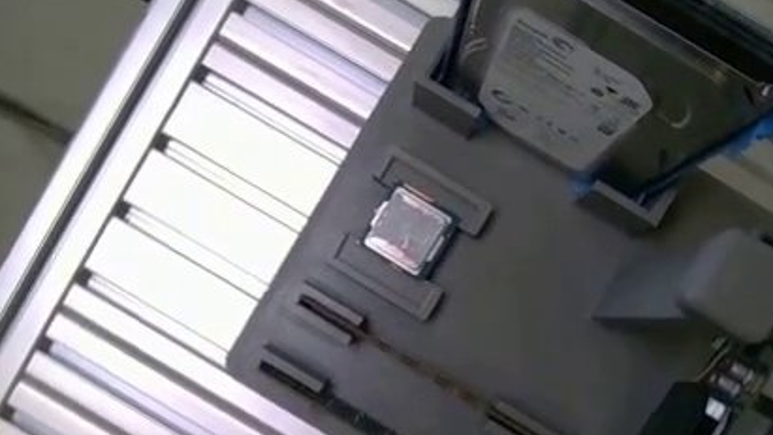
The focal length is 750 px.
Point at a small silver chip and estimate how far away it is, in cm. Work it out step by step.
Location: (410, 228)
Edges: (376, 210), (439, 251)
Span in pixels = sqrt((439 - 376)**2 + (251 - 210)**2) = 75 px
Real span ~ 3.5 cm
Distance = focal length * real span / span in pixels = 750 * 3.5 / 75 = 35.0 cm
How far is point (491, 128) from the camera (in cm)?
36.1
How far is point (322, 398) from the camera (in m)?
0.356
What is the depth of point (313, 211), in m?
0.368
